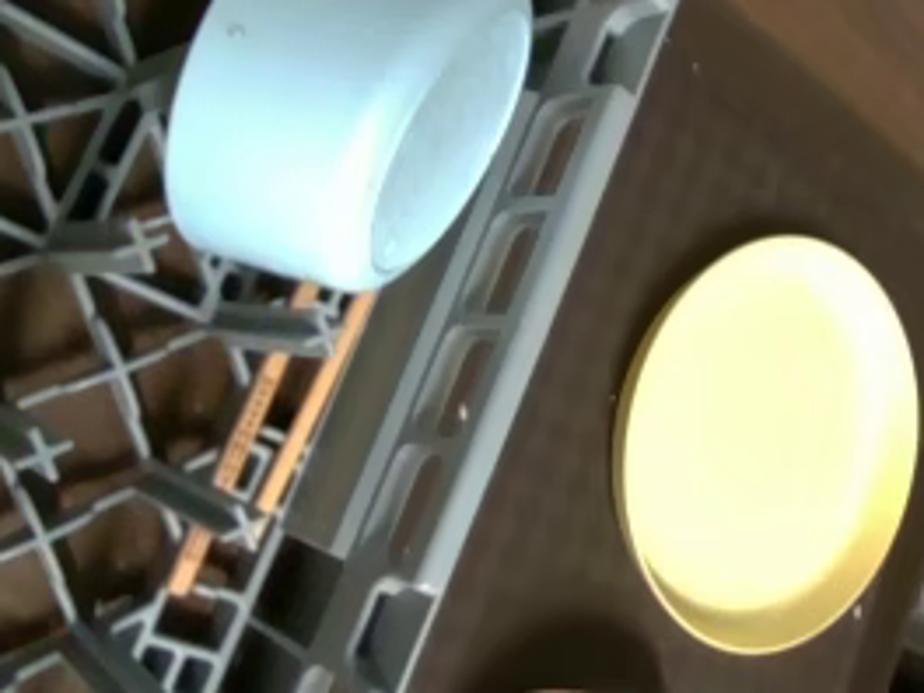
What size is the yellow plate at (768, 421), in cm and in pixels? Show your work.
Physical size ≈ 18.5 cm
Opposite edges: (768, 239), (768, 652)
Size in pixels = 652 - 239 = 413 px
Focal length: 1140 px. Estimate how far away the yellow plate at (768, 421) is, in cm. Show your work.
Depth = focal length · physical size / size in pixels = 1140 · 18.5 / 413 = 51.1 cm
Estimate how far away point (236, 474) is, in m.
0.36
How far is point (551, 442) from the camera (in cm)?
45.2
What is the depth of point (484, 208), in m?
0.36
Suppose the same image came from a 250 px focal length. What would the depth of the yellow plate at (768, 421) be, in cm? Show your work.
Depth = focal length · physical size / size in pixels = 250 · 18.5 / 413 = 11.2 cm
